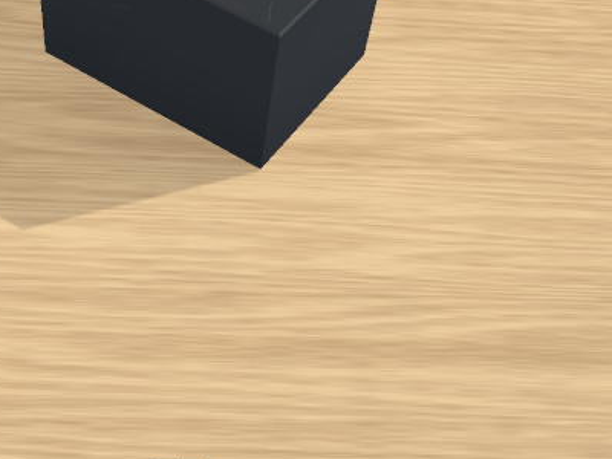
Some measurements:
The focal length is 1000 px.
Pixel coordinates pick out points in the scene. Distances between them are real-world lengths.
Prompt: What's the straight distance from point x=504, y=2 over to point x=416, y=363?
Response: ~18.2 centimetres.

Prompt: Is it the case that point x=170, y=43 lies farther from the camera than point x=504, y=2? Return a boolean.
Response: False

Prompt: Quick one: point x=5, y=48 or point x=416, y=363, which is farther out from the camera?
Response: Point x=5, y=48.

